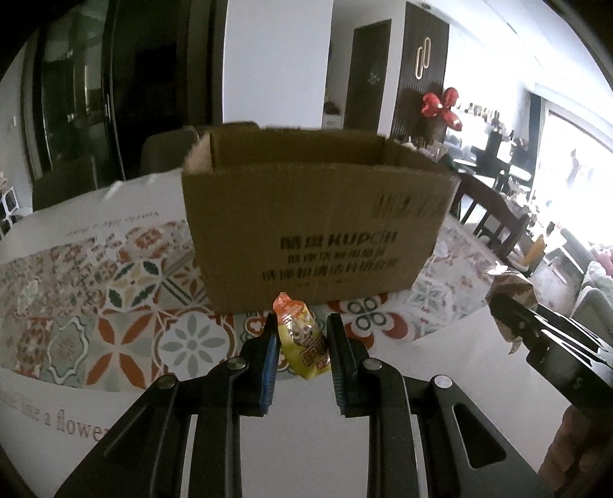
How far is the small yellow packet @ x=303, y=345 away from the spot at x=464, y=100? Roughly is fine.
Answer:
It's about 344cm.
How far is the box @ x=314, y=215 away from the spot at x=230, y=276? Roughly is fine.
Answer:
It's about 9cm.
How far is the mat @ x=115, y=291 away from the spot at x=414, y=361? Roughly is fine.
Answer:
It's about 36cm.
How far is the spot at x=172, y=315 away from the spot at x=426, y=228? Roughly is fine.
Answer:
It's about 27cm.
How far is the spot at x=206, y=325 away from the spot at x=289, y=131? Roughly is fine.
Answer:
It's about 24cm.
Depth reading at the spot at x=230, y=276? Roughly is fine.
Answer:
Close to 19cm.
